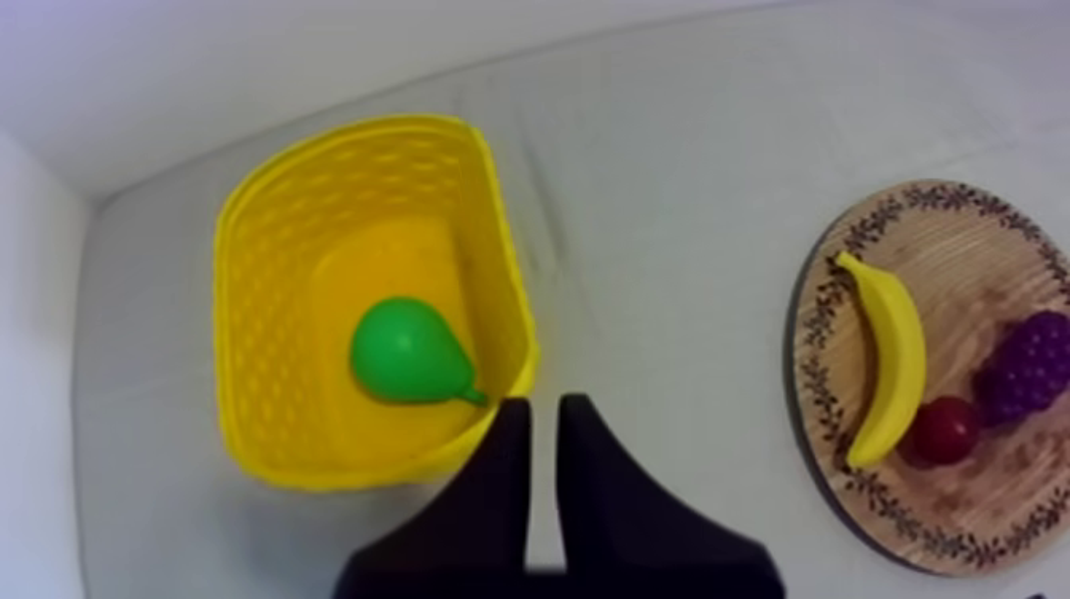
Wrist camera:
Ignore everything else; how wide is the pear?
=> 7.5 centimeters.
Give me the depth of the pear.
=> 38.2 centimeters.
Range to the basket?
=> 37.3 centimeters.
